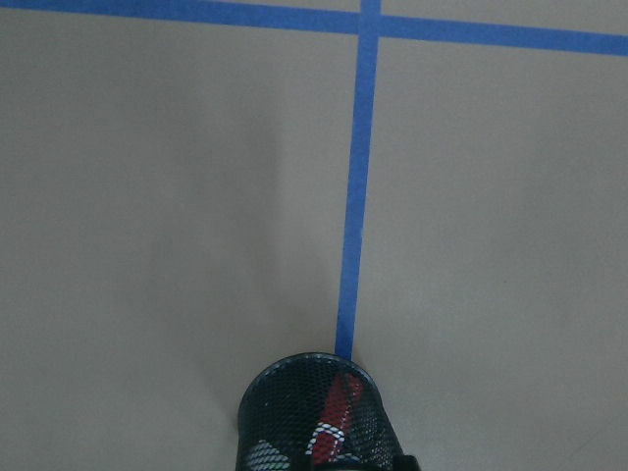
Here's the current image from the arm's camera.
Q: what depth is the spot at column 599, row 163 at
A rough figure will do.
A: 25 cm.
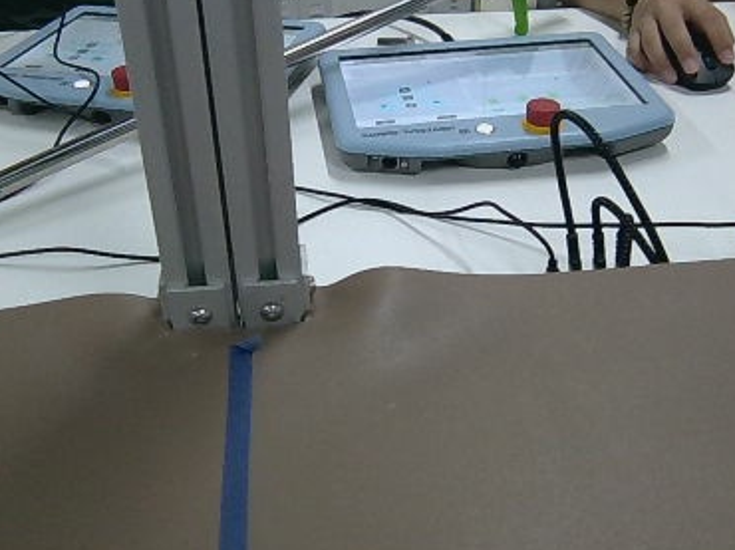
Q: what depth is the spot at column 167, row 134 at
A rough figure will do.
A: 38 cm.
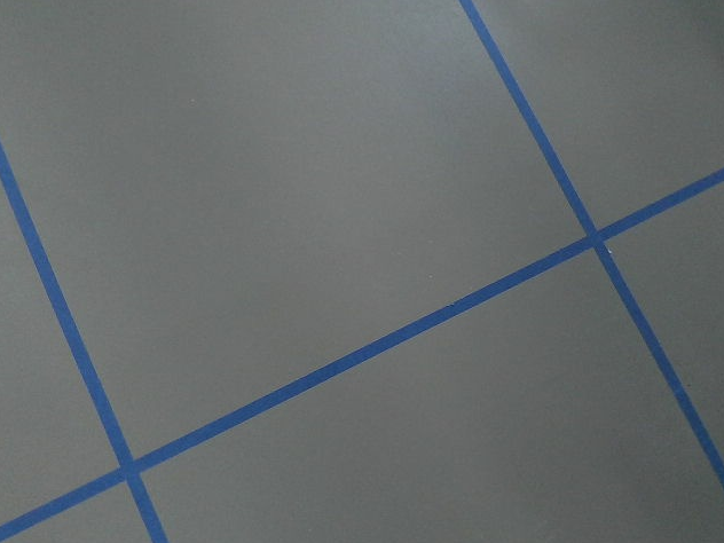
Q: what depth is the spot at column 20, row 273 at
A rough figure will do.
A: 40 cm.
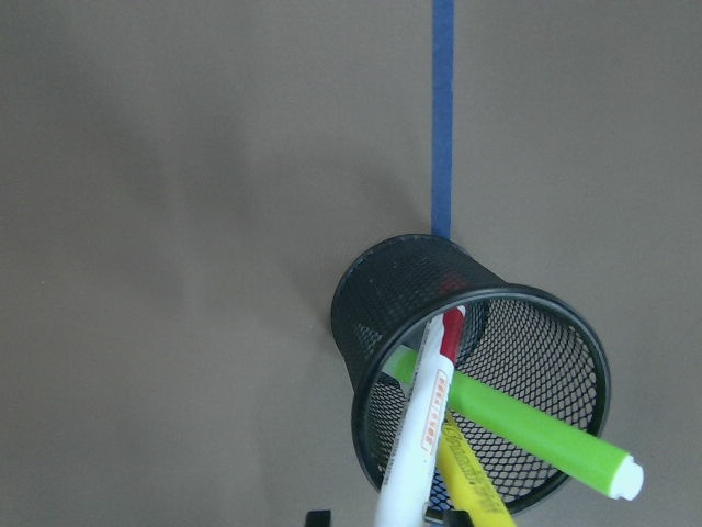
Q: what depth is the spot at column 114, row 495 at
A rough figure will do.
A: 26 cm.
